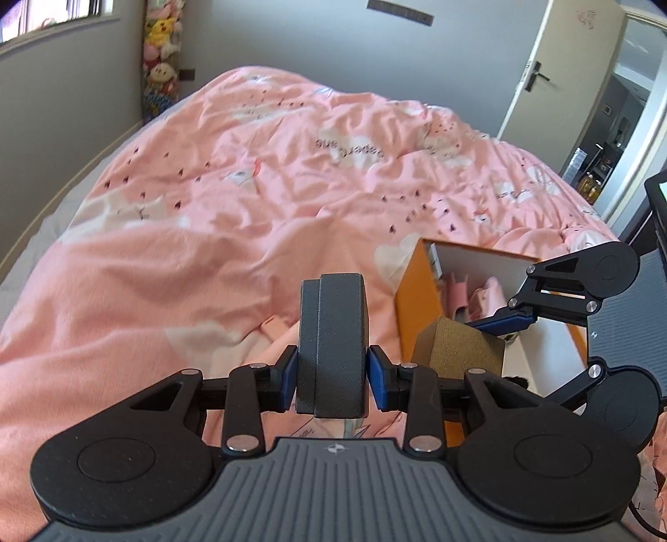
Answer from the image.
[INFO] lens-to-pixel (451, 127) distance: 0.944 metres
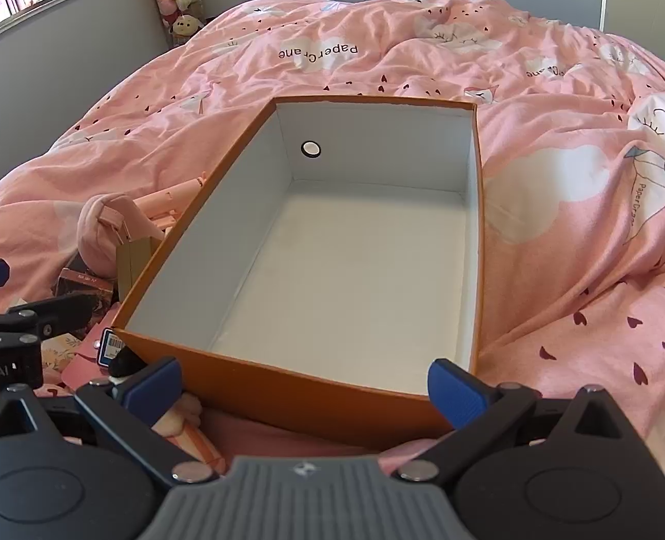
[INFO] lens-to-pixel (196, 254) distance: 0.293 metres
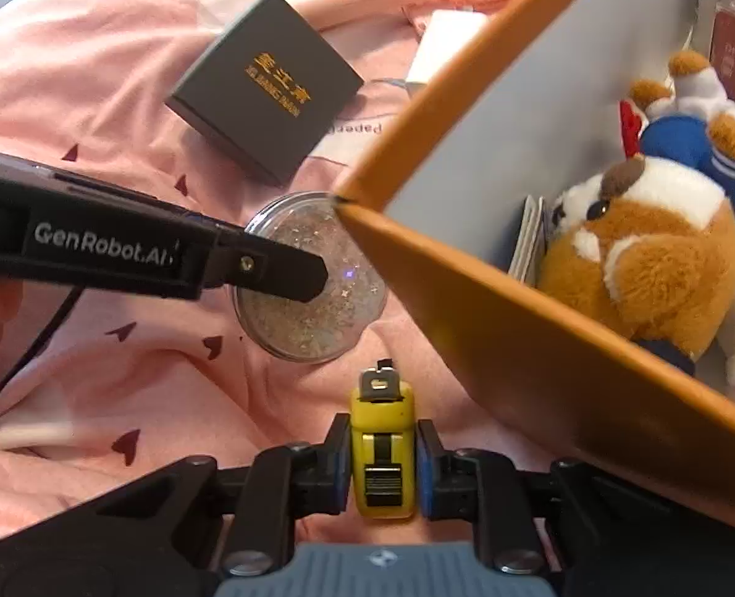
[INFO] lens-to-pixel (707, 92) distance: 0.116 metres
